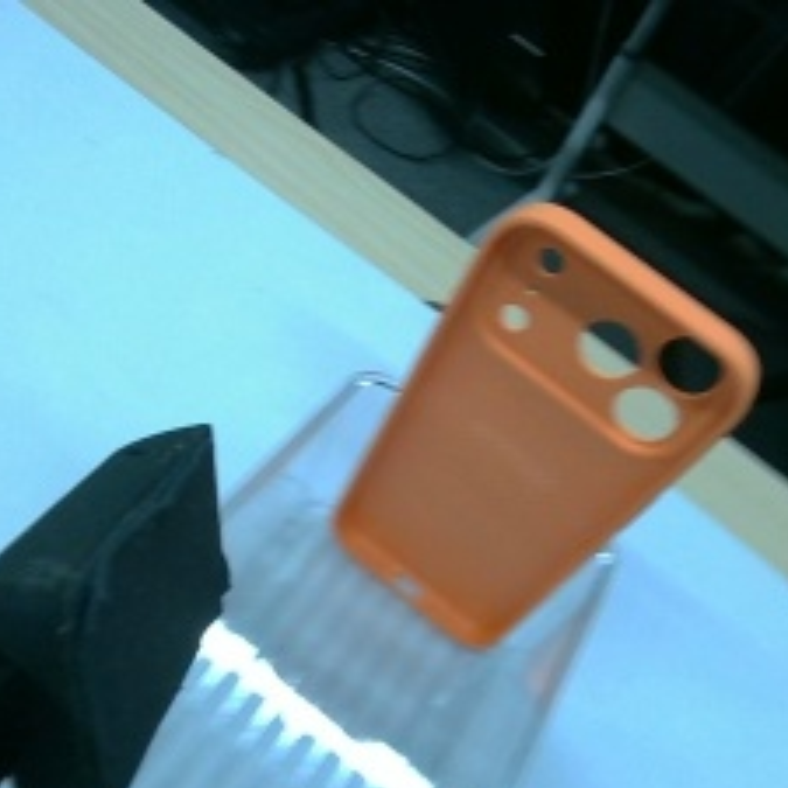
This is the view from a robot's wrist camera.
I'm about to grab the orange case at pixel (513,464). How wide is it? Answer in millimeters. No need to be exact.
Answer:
It's about 73 millimetres across.
